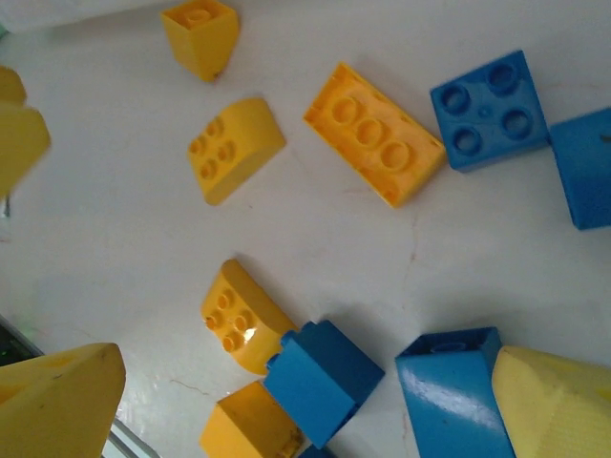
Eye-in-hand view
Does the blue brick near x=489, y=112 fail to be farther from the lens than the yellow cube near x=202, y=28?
yes
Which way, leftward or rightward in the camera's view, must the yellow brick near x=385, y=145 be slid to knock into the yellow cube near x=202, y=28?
leftward
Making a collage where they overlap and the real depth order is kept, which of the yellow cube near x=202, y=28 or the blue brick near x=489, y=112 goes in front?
the blue brick
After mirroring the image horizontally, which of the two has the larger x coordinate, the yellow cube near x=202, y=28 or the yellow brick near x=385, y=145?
the yellow cube
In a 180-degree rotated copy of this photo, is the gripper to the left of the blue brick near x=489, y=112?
no
